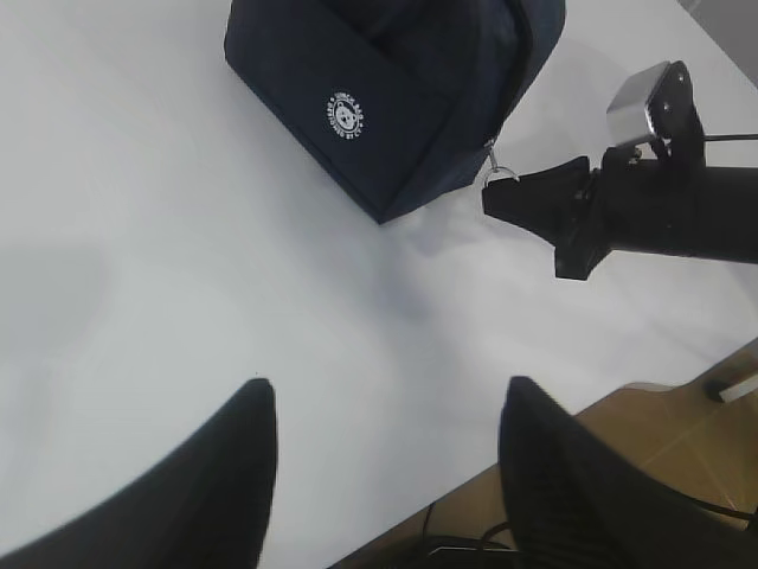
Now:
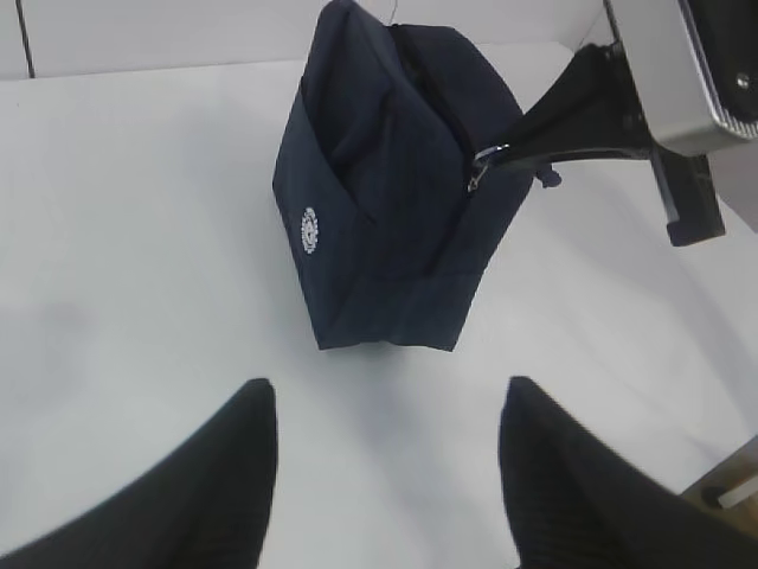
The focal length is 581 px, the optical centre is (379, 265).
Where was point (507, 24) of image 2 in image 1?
out of view
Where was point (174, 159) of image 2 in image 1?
[173, 35]
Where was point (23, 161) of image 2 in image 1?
[12, 37]
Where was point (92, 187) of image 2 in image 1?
[87, 66]
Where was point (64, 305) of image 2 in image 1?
[67, 190]
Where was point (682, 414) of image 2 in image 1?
[701, 306]
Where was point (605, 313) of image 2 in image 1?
hidden
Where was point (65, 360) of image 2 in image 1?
[73, 246]
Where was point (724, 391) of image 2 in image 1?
[745, 285]
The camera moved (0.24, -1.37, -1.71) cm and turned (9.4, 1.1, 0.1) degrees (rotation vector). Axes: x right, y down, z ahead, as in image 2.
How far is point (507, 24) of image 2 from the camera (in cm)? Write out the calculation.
Match in image 1: out of view, so can't triangulate
Depth by eye ~ 85.5 cm
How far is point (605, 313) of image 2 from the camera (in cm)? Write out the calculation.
Match in image 1: hidden, so can't triangulate
Depth by eye ~ 59.7 cm
